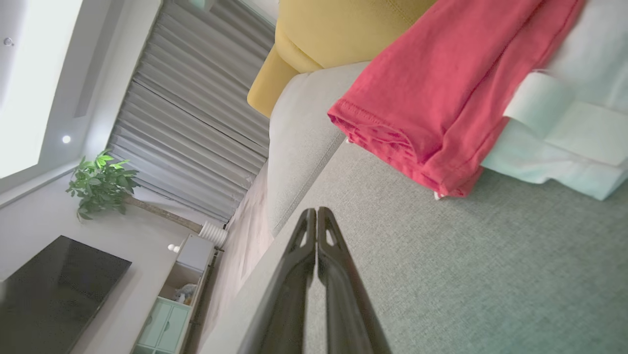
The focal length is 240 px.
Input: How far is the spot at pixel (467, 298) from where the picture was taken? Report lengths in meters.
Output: About 0.131 m.
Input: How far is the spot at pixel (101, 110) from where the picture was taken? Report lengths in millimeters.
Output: The depth is 3091 mm.
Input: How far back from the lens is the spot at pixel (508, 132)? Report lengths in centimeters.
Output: Its depth is about 13.2 cm.
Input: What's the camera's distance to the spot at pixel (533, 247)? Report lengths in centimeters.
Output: I'd estimate 11.7 cm.
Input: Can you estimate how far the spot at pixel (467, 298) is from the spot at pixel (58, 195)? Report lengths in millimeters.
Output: ~3939 mm
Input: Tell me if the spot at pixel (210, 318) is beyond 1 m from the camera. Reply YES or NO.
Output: YES
